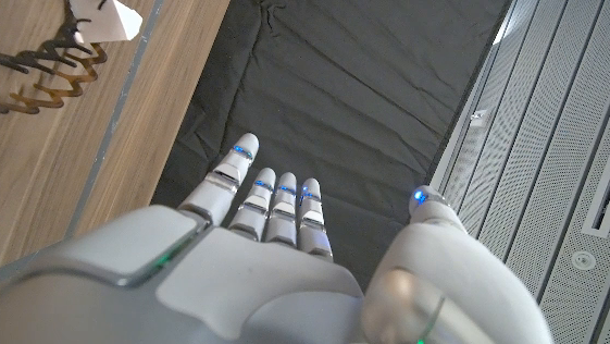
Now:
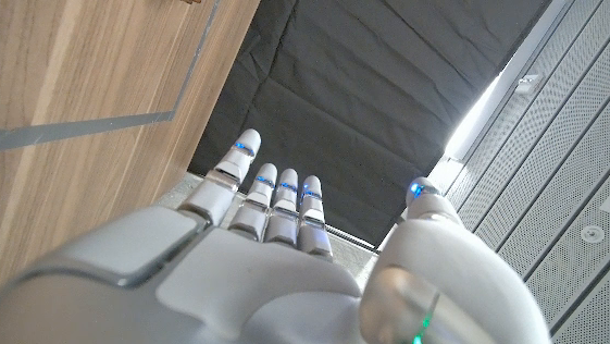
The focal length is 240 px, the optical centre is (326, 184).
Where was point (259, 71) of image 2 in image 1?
[207, 149]
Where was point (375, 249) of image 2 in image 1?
hidden
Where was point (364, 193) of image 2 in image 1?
[346, 260]
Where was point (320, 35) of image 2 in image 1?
[273, 104]
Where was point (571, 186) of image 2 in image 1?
[547, 212]
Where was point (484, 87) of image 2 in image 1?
[447, 132]
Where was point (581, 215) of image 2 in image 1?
[565, 240]
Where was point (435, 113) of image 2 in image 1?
[406, 164]
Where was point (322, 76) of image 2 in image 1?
[281, 145]
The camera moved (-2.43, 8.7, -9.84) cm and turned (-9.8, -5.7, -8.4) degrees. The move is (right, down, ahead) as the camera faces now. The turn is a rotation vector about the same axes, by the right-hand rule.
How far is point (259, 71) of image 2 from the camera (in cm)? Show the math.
In image 1: (207, 149)
Lens distortion: small, but non-square pixels can throw off triangulation
Depth by eye ≈ 76.6 cm
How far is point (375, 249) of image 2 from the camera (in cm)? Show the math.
In image 1: hidden, so can't triangulate
Depth by eye ≈ 117.3 cm
